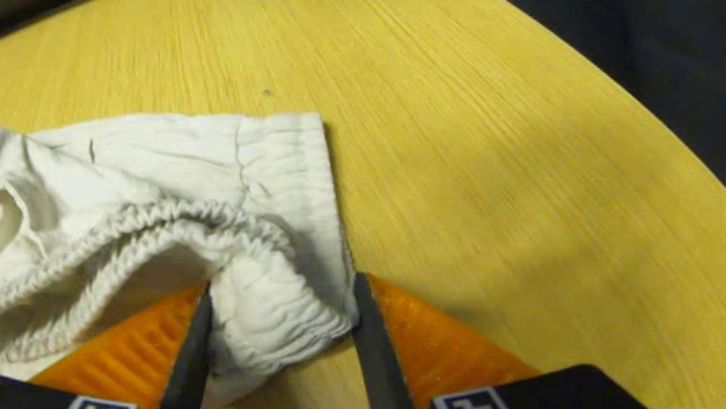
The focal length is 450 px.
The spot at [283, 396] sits 0.138 m from the camera.
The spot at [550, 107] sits 0.209 m from the camera.
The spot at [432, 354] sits 0.108 m from the camera.
